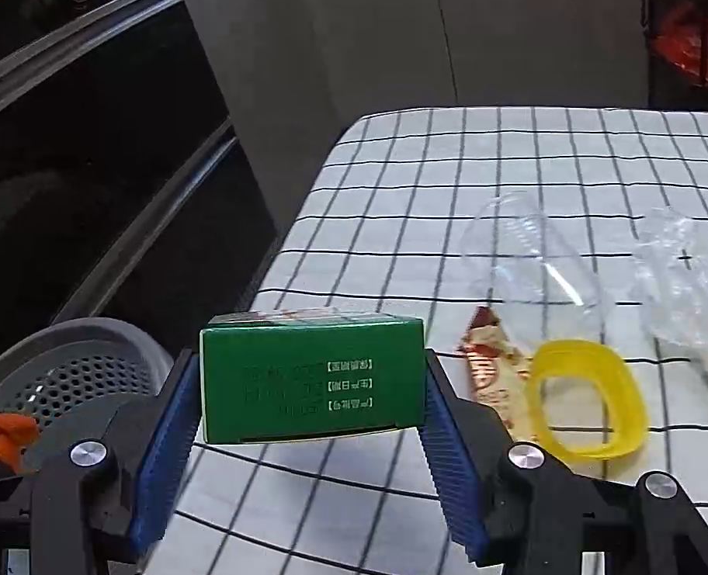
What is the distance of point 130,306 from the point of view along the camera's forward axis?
637 millimetres

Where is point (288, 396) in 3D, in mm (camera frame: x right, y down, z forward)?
(-13, 23, 98)

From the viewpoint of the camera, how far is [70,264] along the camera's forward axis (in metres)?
0.530

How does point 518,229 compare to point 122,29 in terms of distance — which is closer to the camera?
point 518,229

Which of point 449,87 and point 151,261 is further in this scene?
point 449,87

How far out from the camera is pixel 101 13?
0.515 m

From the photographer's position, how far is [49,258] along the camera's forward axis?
0.497m

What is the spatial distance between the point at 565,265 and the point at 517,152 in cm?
16.6

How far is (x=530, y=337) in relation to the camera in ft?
0.960

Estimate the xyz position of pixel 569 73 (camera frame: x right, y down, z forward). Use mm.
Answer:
(563, -529, 1042)

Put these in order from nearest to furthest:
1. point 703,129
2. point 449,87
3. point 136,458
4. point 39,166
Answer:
point 136,458 < point 703,129 < point 39,166 < point 449,87

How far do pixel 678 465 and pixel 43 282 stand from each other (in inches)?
24.83

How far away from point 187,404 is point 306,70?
3.849 feet

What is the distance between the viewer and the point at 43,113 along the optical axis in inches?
18.10

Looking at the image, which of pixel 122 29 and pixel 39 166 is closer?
pixel 39 166

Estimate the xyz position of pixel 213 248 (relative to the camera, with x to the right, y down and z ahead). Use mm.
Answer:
(-249, -68, 823)

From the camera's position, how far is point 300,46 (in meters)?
1.084

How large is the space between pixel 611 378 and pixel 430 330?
12.5 cm

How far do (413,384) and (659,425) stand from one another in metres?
0.208

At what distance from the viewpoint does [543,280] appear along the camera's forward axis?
323 millimetres

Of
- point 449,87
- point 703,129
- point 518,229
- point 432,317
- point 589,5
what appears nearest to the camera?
point 432,317

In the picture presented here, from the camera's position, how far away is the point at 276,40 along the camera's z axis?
97.9 cm

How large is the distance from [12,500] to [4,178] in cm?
51.4
